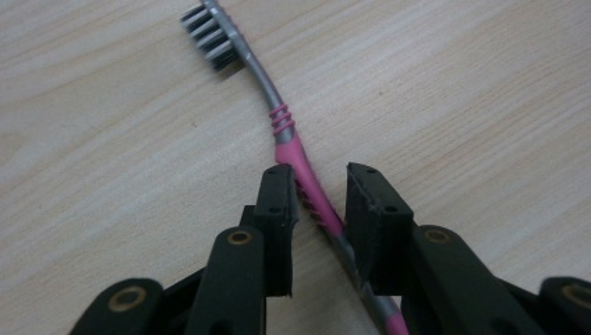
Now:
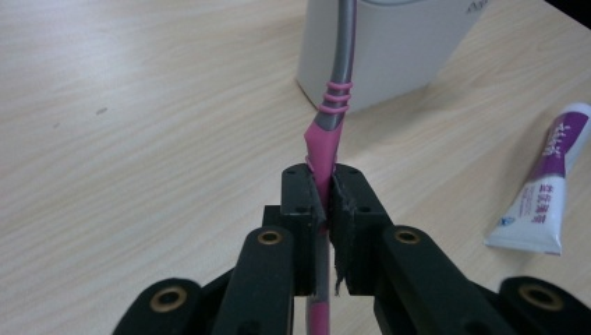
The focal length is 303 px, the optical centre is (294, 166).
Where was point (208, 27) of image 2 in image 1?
out of view
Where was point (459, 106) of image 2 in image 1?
out of view
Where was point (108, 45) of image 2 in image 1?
out of view
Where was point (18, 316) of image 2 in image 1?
[47, 60]
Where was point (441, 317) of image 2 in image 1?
on the gripper
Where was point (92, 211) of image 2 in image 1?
out of view
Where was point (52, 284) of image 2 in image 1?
[79, 26]
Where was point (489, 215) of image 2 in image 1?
out of view
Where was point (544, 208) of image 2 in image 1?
out of view
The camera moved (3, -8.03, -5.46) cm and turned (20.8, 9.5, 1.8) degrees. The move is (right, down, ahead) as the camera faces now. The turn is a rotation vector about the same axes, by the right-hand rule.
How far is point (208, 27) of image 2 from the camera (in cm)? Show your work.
Same point in image 1: out of view, so can't triangulate
Depth ~ 31.8 cm
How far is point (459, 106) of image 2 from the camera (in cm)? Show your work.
Same point in image 1: out of view, so can't triangulate
Depth ~ 30.7 cm
